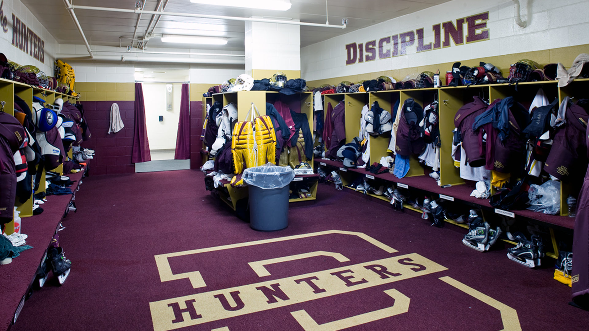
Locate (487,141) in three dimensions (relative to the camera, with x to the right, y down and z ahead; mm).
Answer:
(1940, -242, 4125)

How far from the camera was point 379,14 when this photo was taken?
6.40 m

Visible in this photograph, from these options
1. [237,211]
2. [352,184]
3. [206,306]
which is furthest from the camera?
[352,184]

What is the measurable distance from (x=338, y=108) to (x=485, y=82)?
3.05 metres

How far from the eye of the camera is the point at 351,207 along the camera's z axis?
586 centimetres

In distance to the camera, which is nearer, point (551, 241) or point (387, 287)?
point (387, 287)

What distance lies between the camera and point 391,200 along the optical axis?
5695 mm

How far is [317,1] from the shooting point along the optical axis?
583 cm

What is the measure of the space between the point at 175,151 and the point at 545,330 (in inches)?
377

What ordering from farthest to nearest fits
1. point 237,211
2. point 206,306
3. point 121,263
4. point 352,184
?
point 352,184 > point 237,211 > point 121,263 > point 206,306

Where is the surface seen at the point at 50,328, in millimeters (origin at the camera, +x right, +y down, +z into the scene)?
(-1514, 1013, 2547)

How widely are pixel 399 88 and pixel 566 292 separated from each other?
340 cm

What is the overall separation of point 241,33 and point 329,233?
4.98 meters

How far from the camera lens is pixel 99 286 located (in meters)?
3.21

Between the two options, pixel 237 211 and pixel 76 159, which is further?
pixel 76 159

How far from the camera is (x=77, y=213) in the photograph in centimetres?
555

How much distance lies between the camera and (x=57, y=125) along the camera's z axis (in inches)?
184

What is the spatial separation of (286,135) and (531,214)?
317 cm

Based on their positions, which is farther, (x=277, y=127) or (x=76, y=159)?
(x=76, y=159)

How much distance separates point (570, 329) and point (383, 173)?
366cm

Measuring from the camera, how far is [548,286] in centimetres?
316

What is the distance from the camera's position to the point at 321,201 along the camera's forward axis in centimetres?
626

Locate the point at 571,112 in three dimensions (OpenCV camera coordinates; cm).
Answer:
(229, -44, 340)
